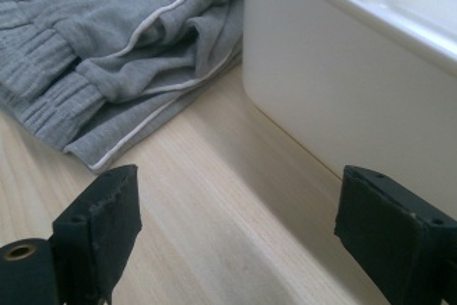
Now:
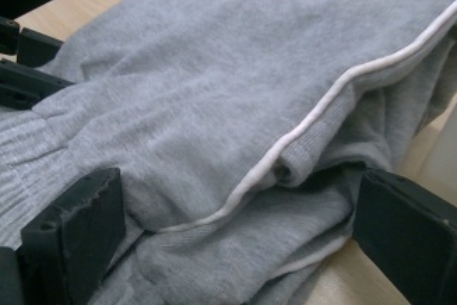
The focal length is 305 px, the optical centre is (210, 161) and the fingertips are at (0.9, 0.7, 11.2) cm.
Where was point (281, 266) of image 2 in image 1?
[157, 83]
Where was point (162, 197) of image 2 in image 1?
[91, 38]
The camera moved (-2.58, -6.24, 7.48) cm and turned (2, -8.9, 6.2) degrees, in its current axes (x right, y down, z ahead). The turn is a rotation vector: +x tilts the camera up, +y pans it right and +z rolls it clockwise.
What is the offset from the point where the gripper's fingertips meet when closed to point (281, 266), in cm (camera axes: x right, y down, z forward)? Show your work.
Match in image 1: (157, 83)
Lens distortion: small
Corrected for the turn = (157, 83) rotated by (-2, 8.9, -6.2) degrees = (198, 99)
Parallax in y = 99 - 266 = -167 px
Pixels from centre = 99 - 161 = -62 px
Depth = (focal length × move down - pixels from centre × move ahead) / parallax = (305 × (-6.24) - (-62) × 7.48) / (-167) = (-1903.2 - (-463.76)) / (-167) = -1439.44 / (-167) = 8.6 cm
Right of the camera = (x - centre x) × depth / focal length = (281 - 210) × 8.6 / 305 = 2.0 cm
Down from the camera = (y - centre y) × depth / focal length = (266 - 161) × 8.6 / 305 = 3.0 cm
Offset = (right, down, depth) - fingertips = (2.0, 3.0, 8.6) - (0.9, 0.7, 11.2) = (1.1, 2.3, -2.6) cm
Would closing now pinch that exact spot? maybe
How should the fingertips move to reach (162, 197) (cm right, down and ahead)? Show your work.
Match in image 1: (91, 38)
Lens distortion: small
Corrected for the turn = (91, 38) rotated by (-2, 8.9, -6.2) degrees = (133, 66)
Parallax in y = 66 - 197 = -131 px
Pixels from centre = 66 - 161 = -95 px
Depth = (focal length × move down - pixels from centre × move ahead) / parallax = (305 × (-6.24) - (-95) × 7.48) / (-131) = (-1903.2 - (-710.6)) / (-131) = -1192.6 / (-131) = 9.1 cm
Right of the camera = (x - centre x) × depth / focal length = (162 - 210) × 9.1 / 305 = -1.4 cm
Down from the camera = (y - centre y) × depth / focal length = (197 - 161) × 9.1 / 305 = 1.1 cm
Offset = (right, down, depth) - fingertips = (-1.4, 1.1, 9.1) - (0.9, 0.7, 11.2) = (-2.3, 0.4, -2.1) cm
Would closing now pinch that exact spot? maybe
